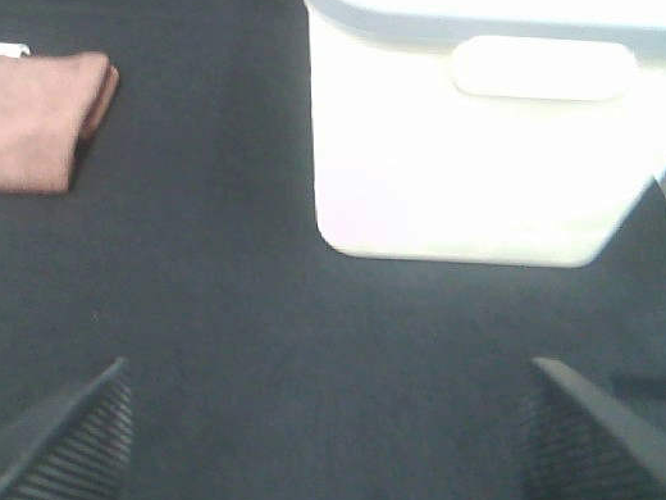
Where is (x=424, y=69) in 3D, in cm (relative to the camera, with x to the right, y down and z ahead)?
(4.7, -9.2, 32.6)

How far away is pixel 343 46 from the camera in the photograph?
0.319 meters

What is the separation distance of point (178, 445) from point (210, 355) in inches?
2.37

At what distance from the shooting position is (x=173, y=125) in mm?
553

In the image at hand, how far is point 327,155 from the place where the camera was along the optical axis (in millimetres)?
389

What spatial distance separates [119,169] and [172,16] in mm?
220

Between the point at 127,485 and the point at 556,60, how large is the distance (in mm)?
321

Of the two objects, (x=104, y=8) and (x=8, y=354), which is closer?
(x=8, y=354)

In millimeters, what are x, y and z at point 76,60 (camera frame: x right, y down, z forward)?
(-235, -173, 585)

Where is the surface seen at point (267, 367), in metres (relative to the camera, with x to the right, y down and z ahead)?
(-0.042, 0.075, 0.412)

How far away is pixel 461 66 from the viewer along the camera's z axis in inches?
12.58

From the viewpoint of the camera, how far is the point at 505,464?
38.1cm

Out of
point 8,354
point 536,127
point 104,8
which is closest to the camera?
point 536,127

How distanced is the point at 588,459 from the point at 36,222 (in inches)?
18.30

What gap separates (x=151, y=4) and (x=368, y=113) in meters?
0.414

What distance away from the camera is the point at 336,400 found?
400mm

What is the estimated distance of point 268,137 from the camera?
549mm

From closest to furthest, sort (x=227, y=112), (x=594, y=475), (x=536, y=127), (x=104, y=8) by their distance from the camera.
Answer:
(x=594, y=475) → (x=536, y=127) → (x=227, y=112) → (x=104, y=8)

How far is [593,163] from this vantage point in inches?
14.94

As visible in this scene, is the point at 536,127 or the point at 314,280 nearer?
the point at 536,127

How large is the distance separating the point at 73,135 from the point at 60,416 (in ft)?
1.549

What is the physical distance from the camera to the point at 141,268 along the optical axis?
45.7 centimetres

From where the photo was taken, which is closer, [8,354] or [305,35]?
[8,354]
